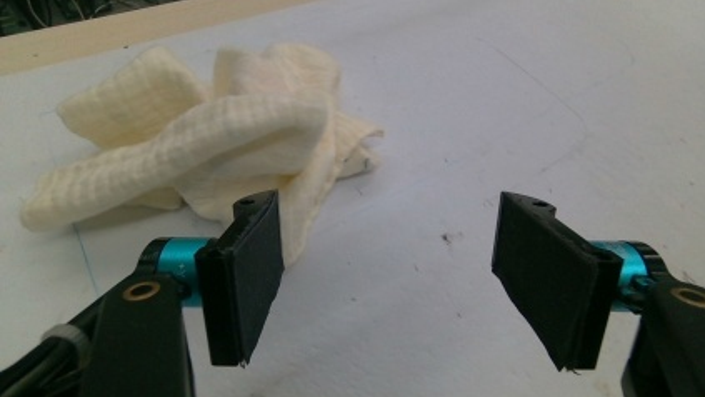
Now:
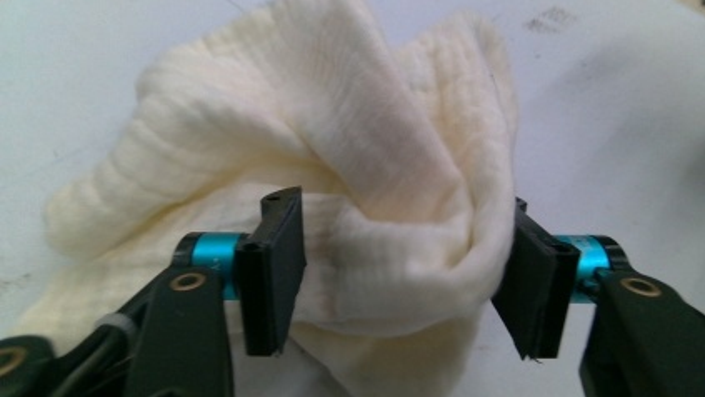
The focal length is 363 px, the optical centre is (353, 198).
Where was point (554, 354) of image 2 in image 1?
on the gripper
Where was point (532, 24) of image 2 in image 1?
out of view
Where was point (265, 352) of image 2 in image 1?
on the gripper
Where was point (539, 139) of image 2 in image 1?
out of view
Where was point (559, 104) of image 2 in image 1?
out of view
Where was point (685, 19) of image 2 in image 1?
out of view
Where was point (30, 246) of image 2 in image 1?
[449, 215]
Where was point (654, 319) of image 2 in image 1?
on the gripper
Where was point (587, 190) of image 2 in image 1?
out of view
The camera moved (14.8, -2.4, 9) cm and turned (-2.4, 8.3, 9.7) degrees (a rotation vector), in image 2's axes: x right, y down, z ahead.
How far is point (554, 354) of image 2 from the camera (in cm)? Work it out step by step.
Same point in image 1: it moves with the camera, so can't triangulate
Depth by eye ≈ 7.6 cm
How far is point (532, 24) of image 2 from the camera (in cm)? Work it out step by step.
Same point in image 1: out of view, so can't triangulate
Depth by eye ≈ 27.0 cm
